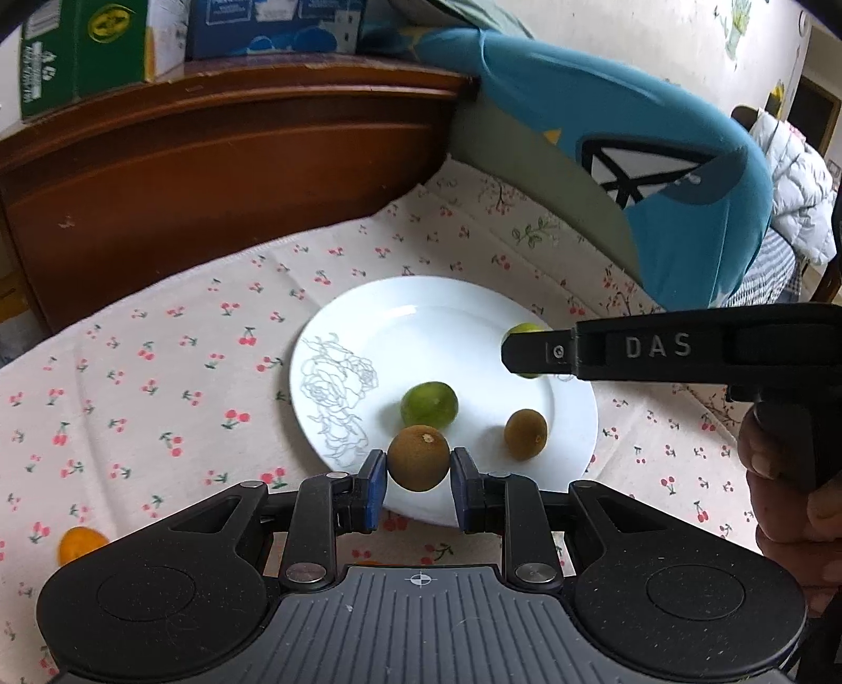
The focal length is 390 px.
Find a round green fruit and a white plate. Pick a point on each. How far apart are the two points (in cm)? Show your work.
Round green fruit: pixel (429, 403), depth ≈ 21.8 cm
White plate: pixel (421, 315), depth ≈ 30.2 cm
Gap across the image ≈ 6.0 cm
Depth gap = 30.2 - 21.8 = 8.4 cm
Total distance = √(gap across the image² + depth gap²) = √(6.0² + 8.4²) = 10.3 cm
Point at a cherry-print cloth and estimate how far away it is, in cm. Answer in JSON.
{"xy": [157, 368], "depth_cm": 22.3}
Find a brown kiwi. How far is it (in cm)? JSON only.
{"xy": [418, 456], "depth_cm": 13.9}
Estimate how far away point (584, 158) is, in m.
0.27
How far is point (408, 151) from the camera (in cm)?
37.0
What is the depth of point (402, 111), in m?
0.33
